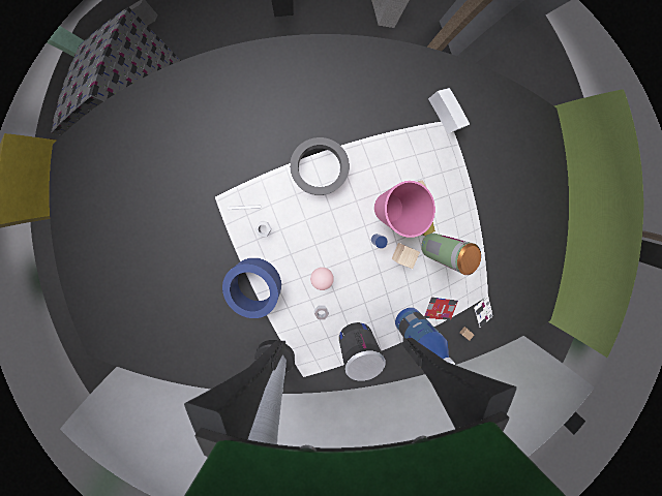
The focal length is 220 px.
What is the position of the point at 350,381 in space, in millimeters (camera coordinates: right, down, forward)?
(48, 338, 480)

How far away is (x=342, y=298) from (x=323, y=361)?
16.8 cm

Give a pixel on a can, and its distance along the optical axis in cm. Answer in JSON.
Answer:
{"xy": [360, 352], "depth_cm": 34.0}

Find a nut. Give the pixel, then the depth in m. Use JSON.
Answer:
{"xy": [321, 315], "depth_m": 0.429}

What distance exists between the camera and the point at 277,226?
394mm

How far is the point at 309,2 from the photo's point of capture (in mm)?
920

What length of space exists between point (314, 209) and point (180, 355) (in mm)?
514

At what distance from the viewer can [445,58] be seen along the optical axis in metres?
0.345

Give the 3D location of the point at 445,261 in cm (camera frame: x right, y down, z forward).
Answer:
(19.5, 2.4, 33.7)

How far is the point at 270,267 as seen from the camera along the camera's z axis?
391 mm

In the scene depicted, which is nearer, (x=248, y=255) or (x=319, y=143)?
(x=319, y=143)

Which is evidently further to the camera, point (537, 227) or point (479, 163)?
point (537, 227)

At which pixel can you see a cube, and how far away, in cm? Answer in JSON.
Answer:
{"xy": [405, 255], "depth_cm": 38.8}

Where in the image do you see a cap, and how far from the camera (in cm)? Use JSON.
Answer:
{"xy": [379, 241], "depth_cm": 38.3}

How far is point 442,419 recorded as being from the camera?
454 millimetres

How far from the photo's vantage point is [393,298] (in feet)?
1.448

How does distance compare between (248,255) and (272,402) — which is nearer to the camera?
(272,402)

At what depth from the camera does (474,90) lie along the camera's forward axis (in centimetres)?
36.5

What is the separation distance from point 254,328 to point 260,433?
0.248 metres

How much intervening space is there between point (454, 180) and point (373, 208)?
0.199 meters

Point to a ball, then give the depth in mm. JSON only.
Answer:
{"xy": [322, 278], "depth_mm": 376}

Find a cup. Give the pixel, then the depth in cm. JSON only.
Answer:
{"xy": [407, 209], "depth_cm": 38.6}

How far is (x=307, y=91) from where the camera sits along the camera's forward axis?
1.145ft
